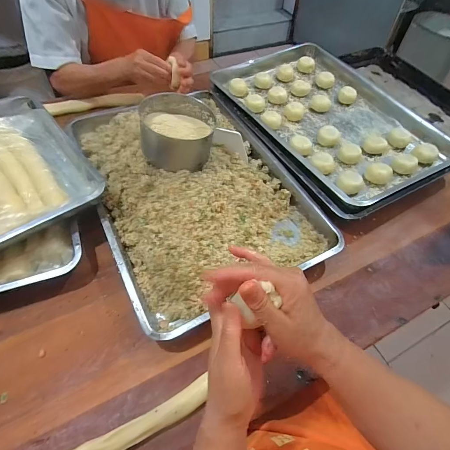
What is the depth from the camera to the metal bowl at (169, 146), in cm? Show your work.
Edges: (174, 92), (174, 172)
Actual size across the view ~ 15.4 cm
Apparent size = 172 - 92 = 80 px
Focal length ~ 290 px
Distance from the camera = focal length * actual size / apparent size = 290 * 15.4 / 80 = 55.8 cm
